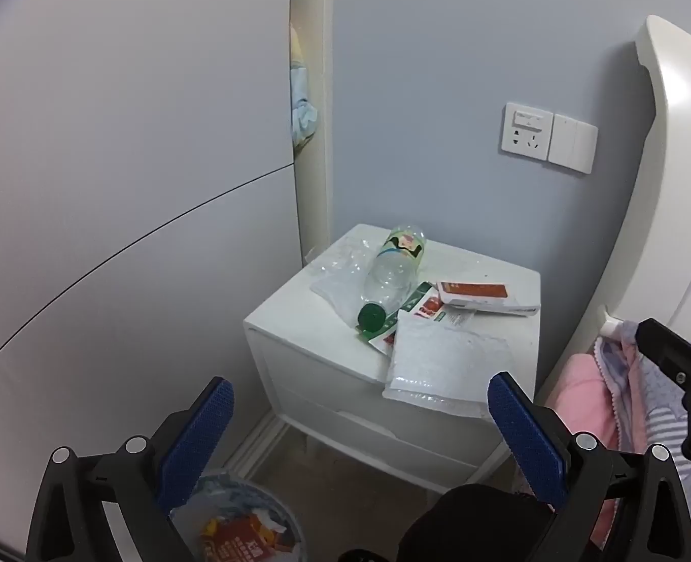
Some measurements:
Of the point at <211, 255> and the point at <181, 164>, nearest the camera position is the point at <181, 164>.
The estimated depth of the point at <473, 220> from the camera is 59 cm.
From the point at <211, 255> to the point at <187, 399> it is 25 cm.
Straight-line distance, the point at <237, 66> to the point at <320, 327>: 44 cm.
